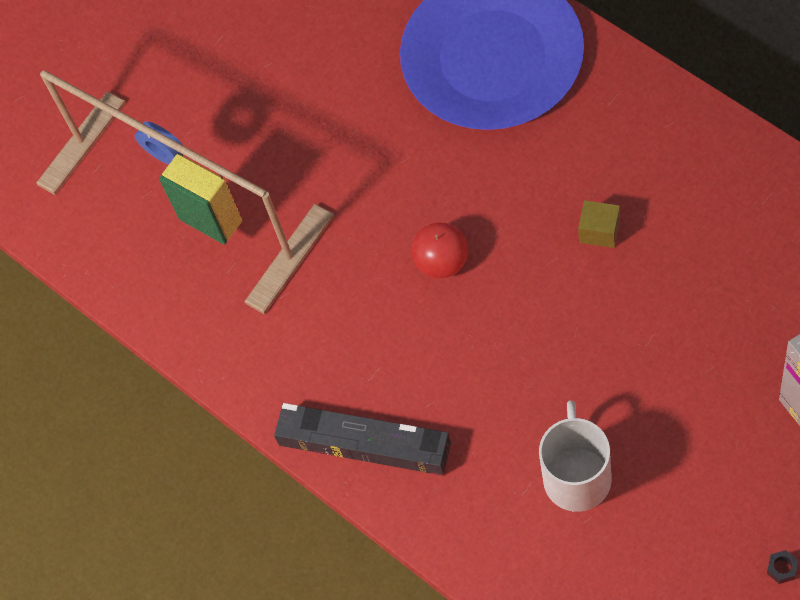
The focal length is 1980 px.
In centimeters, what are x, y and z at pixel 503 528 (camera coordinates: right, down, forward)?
(12.3, 27.2, 235.2)

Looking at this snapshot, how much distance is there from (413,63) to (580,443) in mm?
579

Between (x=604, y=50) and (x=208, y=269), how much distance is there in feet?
1.95

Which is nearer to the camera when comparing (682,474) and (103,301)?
(682,474)

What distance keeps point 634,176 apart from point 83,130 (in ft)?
2.40

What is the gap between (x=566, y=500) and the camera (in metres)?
2.32

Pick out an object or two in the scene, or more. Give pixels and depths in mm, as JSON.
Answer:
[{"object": "block", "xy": [599, 224], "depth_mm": 2455}, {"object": "mug", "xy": [575, 463], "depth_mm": 2371}]

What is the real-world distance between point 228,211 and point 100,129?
27.8cm

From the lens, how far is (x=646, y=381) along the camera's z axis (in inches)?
94.77

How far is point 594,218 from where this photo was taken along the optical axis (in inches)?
96.83

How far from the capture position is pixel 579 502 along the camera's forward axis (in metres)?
2.32

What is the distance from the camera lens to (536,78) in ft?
8.51

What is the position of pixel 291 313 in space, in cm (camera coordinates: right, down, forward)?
(-13.7, 1.7, 250.0)

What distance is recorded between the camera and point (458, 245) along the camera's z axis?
2.45 meters

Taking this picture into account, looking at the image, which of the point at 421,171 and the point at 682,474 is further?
the point at 421,171

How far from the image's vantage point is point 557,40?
2607 mm

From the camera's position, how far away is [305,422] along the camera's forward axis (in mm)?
2397
